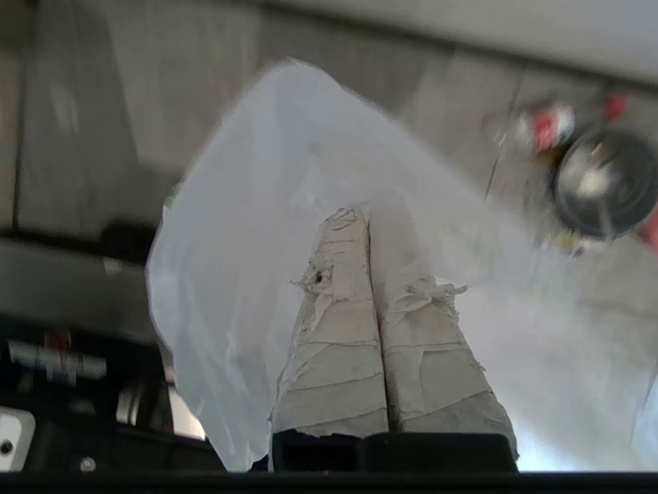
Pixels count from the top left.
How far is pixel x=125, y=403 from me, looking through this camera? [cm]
63.5
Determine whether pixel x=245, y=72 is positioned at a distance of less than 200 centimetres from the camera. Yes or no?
yes
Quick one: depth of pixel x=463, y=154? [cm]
75.9
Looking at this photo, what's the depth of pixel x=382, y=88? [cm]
74.0
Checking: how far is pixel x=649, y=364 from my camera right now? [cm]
82.8
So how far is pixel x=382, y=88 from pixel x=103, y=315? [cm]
54.6
